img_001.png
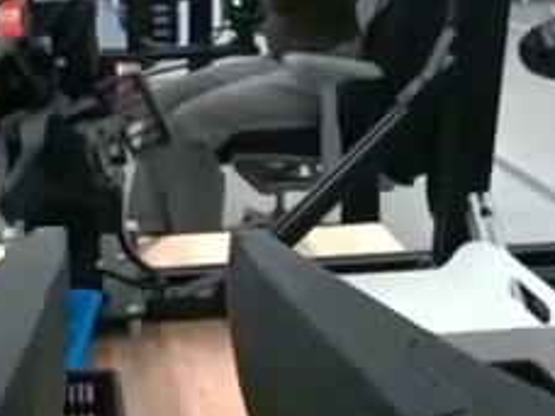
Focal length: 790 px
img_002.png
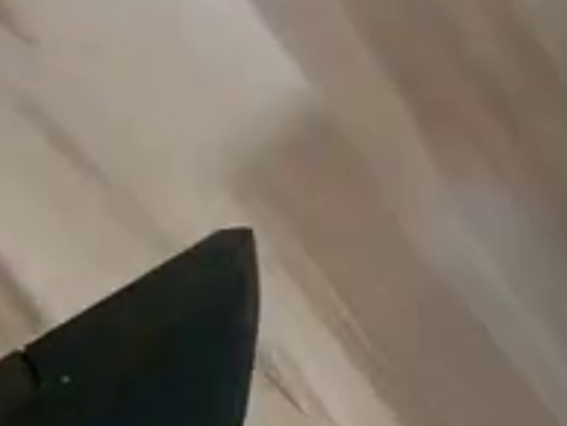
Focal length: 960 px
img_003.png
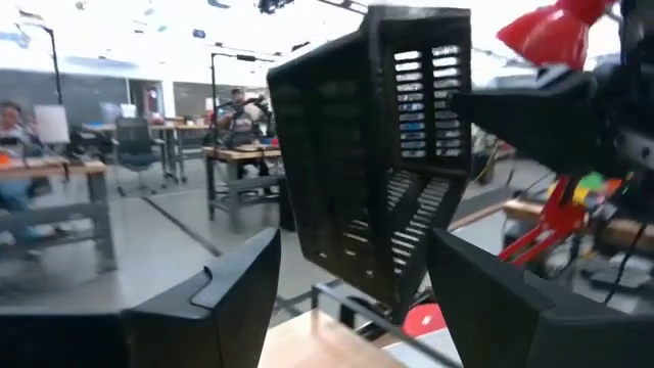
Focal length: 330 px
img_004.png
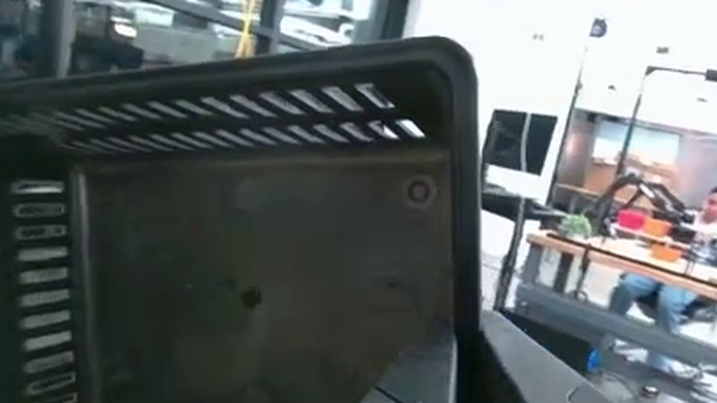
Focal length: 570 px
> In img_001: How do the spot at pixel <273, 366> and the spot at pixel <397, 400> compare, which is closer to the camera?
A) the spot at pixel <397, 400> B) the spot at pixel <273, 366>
A)
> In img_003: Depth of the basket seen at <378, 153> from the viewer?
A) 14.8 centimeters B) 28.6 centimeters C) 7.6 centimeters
A)
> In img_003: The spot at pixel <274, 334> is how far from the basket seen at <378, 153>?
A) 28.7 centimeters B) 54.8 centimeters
A)
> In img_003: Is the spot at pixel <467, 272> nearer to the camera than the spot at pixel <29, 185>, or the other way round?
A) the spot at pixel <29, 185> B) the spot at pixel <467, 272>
B)
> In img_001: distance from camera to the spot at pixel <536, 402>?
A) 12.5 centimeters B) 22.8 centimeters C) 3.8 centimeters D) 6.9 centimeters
D)
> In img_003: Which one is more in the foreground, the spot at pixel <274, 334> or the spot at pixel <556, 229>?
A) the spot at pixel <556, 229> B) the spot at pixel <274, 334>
B)
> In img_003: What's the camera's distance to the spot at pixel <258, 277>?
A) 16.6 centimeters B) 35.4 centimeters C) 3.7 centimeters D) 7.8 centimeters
D)
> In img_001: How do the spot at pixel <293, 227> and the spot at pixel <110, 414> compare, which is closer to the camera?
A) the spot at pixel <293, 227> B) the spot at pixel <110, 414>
B)
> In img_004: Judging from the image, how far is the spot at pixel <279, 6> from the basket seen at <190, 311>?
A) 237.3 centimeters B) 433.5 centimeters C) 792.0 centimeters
B)
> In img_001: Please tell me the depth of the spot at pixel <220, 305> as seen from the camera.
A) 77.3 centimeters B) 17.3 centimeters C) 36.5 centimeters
A)
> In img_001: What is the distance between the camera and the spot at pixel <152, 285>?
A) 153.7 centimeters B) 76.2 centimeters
B)
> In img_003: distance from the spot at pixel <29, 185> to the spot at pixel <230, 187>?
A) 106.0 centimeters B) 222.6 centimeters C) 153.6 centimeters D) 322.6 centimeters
C)
